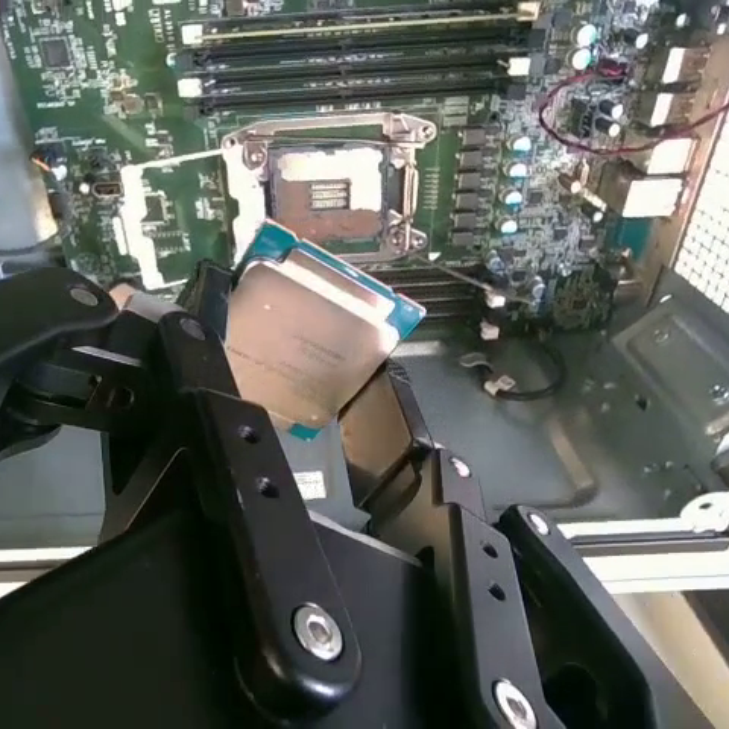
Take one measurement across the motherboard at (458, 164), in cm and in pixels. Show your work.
Real size ≈ 30.0 cm
Endpoints: (37, 164), (687, 164)
Size in pixels = 687 − 37 = 650 px
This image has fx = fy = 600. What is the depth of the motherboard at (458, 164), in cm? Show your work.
Distance = focal length × real size / size in pixels = 600 × 30.0 / 650 = 27.7 cm
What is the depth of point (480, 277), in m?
0.326
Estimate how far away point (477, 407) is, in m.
0.309
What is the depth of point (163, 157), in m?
0.293
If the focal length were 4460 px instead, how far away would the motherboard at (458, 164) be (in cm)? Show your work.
Distance = focal length × real size / size in pixels = 4460 × 30.0 / 650 = 205.8 cm
